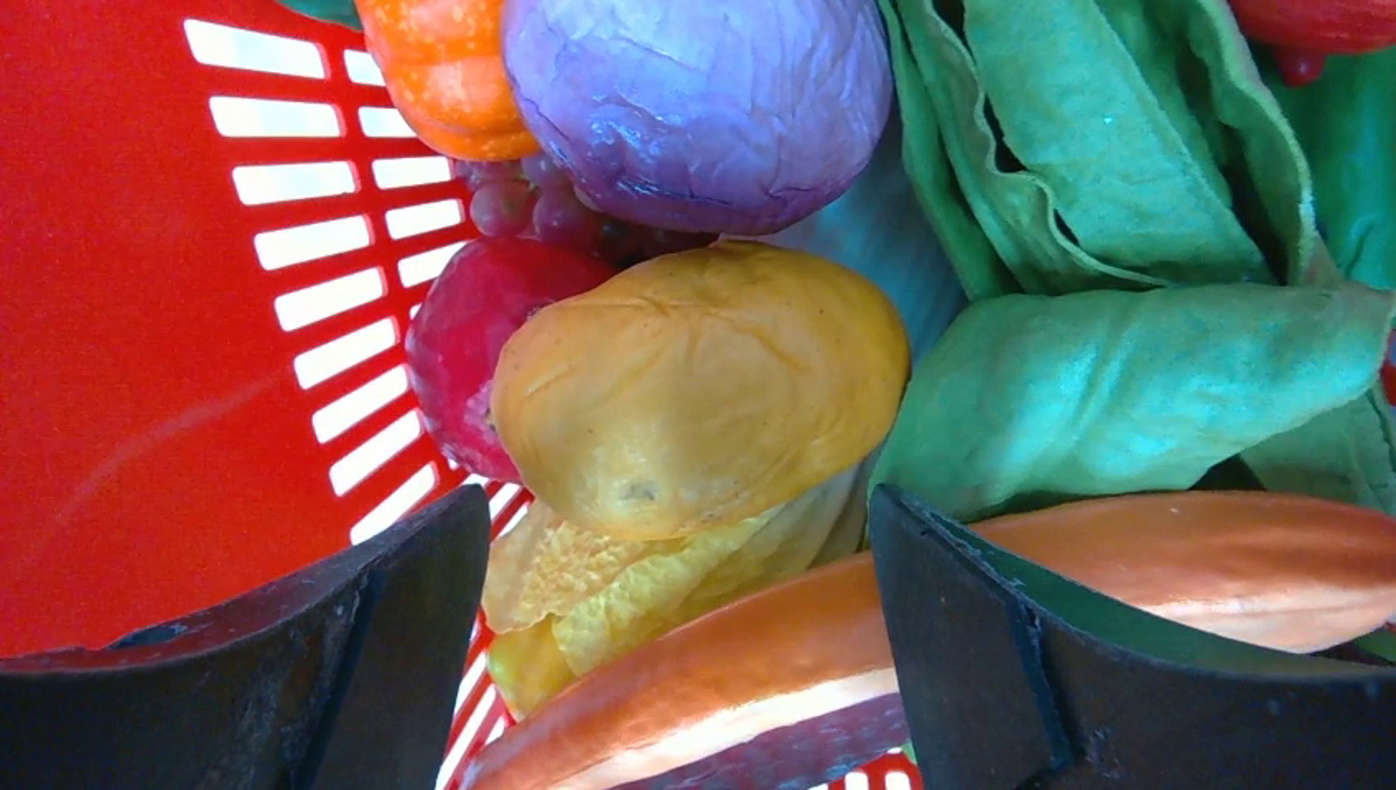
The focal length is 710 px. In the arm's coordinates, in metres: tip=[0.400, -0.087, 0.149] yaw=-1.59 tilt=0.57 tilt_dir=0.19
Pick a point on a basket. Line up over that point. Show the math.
Basket: pixel (234, 209)
Where the gripper would land: (679, 498)
Offset right in the picture ≈ -0.101 m
Offset up in the picture ≈ 0.056 m
Picture right, in the arm's axes = (cos(yaw), sin(yaw)) = (cos(-1.59), sin(-1.59)) = (-0.019, -1.000)
Picture up, in the arm's axes = (-sin(yaw), cos(yaw)) = (1.000, -0.019)
Move = offset right * picture right + offset up * picture up = -0.101 * (-0.019, -1.000) + 0.056 * (1.000, -0.019) = (0.058, 0.100) m
Target = tip + move = (0.400, -0.087) + (0.058, 0.100) = (0.458, 0.013) m
Length of the move = sqrt(0.058^2 + 0.100^2) = 0.116 m
Lined up before the move (within 0.02 m)? 0.116 >= 0.02, so no
